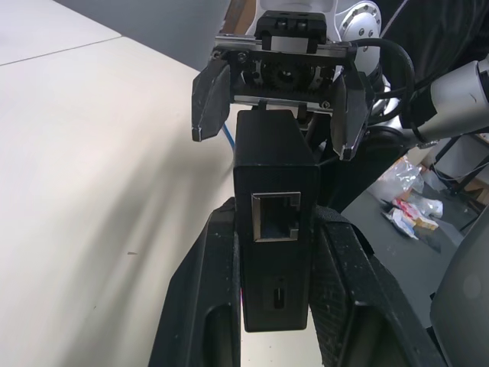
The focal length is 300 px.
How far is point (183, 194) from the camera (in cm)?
29.3
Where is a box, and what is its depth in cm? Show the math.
Location: (275, 214)
Endpoints: (235, 220), (312, 220)
Span in pixels = 312 - 235 = 77 px
True span: about 1.9 cm
Distance = focal length * true span / span in pixels = 300 * 1.9 / 77 = 7.4 cm
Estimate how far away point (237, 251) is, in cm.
7.2
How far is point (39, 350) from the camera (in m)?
0.149
